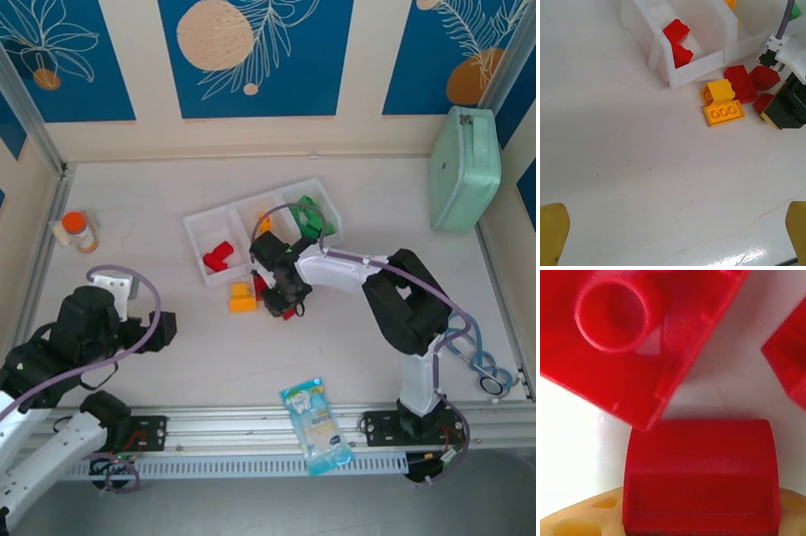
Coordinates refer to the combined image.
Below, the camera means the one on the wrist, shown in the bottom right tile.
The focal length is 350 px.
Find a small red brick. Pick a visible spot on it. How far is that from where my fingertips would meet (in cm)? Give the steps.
Where the fingertips would meet: pixel (701, 507), depth ≈ 9.4 cm
Small red brick: pixel (699, 475), depth ≈ 6.6 cm
Ahead = object depth − fingertip depth = 6.6 − 9.4 = -2.8 cm
Right of the fingertips ≈ -0.1 cm
Down from the fingertips ≈ -1.6 cm
Total distance = √(ahead² + right² + down²) = √((-2.8)² + (-0.1)² + (-1.6)²) = 3.2 cm
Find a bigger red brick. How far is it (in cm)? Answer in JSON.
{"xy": [636, 286], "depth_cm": 5.7}
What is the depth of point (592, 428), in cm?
8.9
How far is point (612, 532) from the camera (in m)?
0.07
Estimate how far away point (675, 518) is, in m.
0.07
